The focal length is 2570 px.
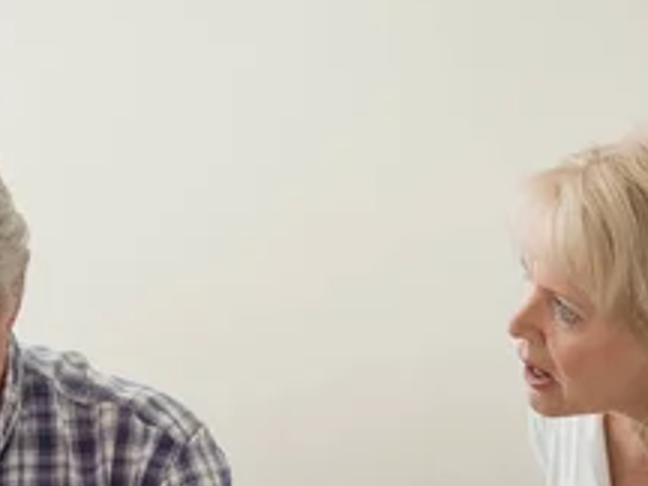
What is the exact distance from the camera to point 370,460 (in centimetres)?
394

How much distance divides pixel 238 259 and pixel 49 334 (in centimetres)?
31

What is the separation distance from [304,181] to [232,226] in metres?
0.13

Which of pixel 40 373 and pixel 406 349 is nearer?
pixel 40 373

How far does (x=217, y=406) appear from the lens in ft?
12.9

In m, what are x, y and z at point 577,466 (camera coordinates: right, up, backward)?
(0.26, -0.23, -2.65)

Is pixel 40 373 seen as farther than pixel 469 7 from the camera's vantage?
No

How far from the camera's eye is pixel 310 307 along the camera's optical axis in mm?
3927

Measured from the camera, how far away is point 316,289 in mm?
3927

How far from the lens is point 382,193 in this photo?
3.93 metres

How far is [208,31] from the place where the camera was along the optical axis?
12.8 feet

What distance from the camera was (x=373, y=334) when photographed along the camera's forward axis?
3932mm

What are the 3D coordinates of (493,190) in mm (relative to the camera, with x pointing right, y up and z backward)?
(257, 79, -3930)

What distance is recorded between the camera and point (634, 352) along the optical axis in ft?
8.04

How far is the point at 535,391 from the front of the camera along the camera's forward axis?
8.19 feet

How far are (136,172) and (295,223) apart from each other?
0.83ft

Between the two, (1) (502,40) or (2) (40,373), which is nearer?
(2) (40,373)

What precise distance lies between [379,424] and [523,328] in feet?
4.86

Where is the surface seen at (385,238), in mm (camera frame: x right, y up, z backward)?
(94, 7, -3933)

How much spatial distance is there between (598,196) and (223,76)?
1.54 m

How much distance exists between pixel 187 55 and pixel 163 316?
15.6 inches
